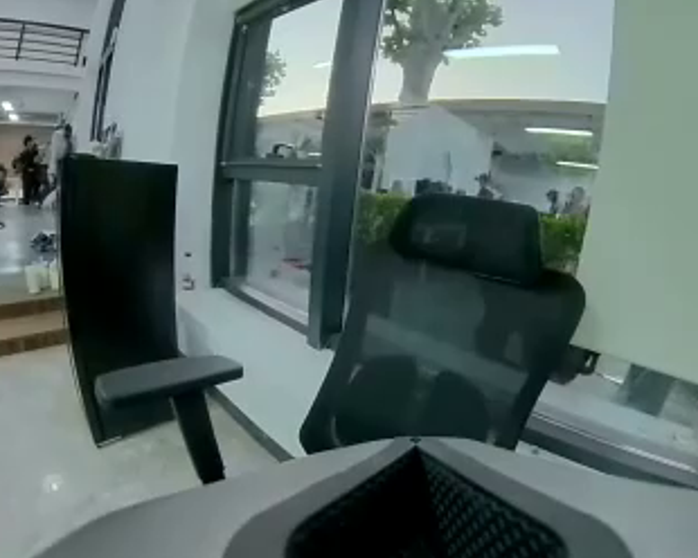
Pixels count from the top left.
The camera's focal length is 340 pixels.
Input: Who's closer to the camera, the tall black panel at column 120, row 291 or the point at column 215, row 113?
Output: It looks like the tall black panel at column 120, row 291 is nearer.
Input: distance from camera to the point at column 219, row 109?
Output: About 67.7 inches.
Input: Which of the point at column 363, row 7 and the point at column 509, row 7 is at the greater distance from the camera?
Output: The point at column 363, row 7 lies farther out.
Input: Is it more than 20 inches from the camera to the point at column 505, row 84?
Output: Yes.
Input: Could you check if the point at column 462, row 421 is closer to the camera than 40 inches?
Output: Yes.
Input: Please report the distance between the lens and the point at column 363, row 354.
Output: It's 30.4 inches away.
Input: Length of the straight line joining the point at column 363, row 7 and the tall black panel at column 120, row 291?
Output: Just about 52.3 inches.
